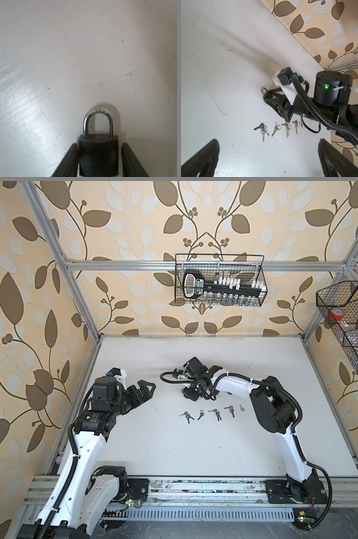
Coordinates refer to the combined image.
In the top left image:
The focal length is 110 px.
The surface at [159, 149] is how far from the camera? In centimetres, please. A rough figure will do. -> 10 cm
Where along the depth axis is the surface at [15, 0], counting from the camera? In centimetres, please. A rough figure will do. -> 10 cm
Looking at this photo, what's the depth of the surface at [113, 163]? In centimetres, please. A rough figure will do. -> 9 cm
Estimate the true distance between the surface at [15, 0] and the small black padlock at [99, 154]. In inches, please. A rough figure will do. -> 6 in
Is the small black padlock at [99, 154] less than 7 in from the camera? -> Yes
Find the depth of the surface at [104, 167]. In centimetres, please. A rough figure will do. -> 9 cm
